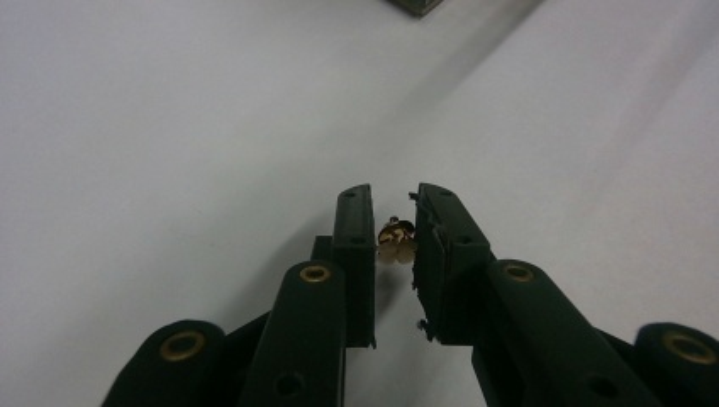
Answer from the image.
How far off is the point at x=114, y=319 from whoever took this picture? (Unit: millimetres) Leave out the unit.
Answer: 116
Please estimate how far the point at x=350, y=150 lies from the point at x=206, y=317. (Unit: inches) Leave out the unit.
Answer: 3.0
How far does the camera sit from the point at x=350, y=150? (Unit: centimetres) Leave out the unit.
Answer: 14.1
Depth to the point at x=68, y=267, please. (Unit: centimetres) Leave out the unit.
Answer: 12.2
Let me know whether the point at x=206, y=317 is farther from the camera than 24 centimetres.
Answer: no
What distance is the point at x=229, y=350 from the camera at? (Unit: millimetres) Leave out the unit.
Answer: 62
